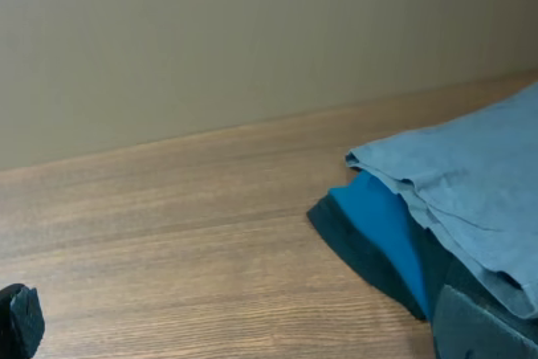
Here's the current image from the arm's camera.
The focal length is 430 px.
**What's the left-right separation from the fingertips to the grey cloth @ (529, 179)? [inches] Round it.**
Right 9 in

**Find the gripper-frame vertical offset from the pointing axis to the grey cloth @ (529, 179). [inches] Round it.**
Down 4 in

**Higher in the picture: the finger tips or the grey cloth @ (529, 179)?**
The grey cloth @ (529, 179)

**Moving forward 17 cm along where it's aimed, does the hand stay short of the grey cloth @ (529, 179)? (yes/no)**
Yes

